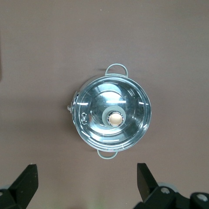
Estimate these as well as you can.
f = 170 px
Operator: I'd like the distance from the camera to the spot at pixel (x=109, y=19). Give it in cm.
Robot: 59.8 centimeters, roughly.
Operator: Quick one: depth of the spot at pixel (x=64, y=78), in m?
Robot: About 0.613 meters from the camera.
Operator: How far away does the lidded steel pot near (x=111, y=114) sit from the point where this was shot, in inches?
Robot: Maybe 18.5 inches.
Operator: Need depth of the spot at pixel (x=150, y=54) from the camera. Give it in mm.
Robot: Around 633 millimeters.
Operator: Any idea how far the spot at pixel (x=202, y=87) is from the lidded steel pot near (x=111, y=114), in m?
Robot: The distance is about 0.429 meters.
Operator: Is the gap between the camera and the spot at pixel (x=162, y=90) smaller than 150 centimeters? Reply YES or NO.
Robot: YES
